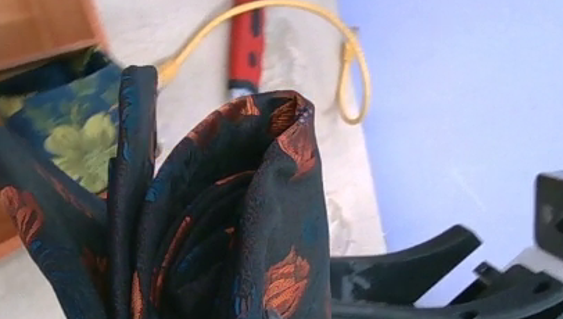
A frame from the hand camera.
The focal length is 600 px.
Quick check: how far is the surface at 469,175 from the surface at 221,212? Measure in centimetres.
58.8
What is the true 3D distance from the surface at 422,280 to the surface at 425,138? Measure in centimetres.
38.7
Range to the surface at 422,280? Measure in centimetres.
33.0
